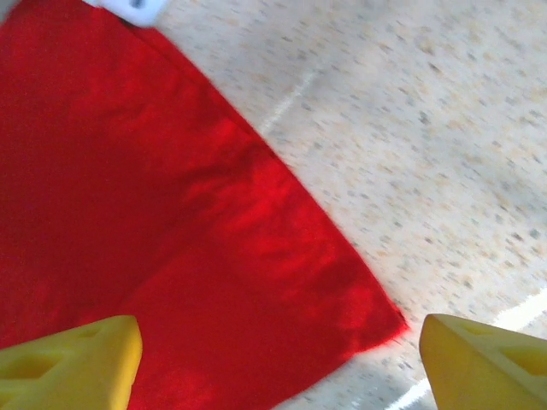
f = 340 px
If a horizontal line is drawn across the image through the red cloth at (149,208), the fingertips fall below it.
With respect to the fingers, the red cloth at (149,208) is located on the left.
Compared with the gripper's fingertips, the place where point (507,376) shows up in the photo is lower.
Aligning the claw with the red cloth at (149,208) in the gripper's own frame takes 3.6 inches left and 1.3 inches down.
